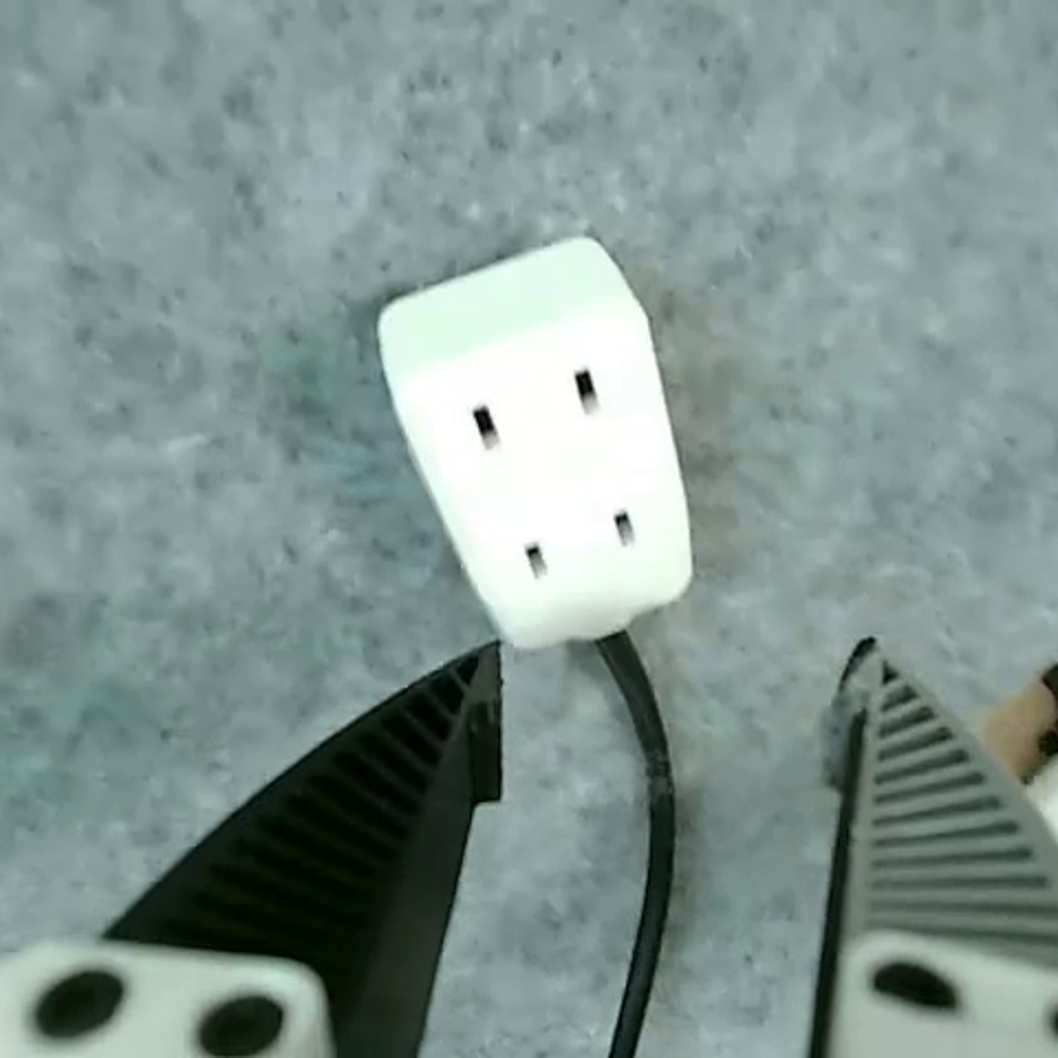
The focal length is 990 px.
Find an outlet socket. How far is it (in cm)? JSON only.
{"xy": [538, 441], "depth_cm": 11.2}
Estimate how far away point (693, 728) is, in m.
0.176
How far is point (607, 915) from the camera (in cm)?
20.0
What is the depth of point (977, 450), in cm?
15.4
